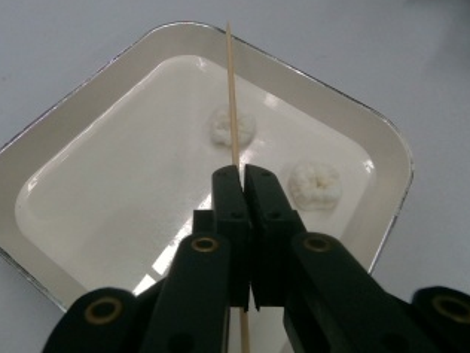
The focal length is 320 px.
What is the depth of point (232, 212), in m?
0.080
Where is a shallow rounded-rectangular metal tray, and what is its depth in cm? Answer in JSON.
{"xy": [3, 183], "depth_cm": 13.6}
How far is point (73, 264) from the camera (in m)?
0.132
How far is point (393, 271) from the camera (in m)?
0.141
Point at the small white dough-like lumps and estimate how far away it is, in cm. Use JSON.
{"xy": [314, 183], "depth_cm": 14.6}
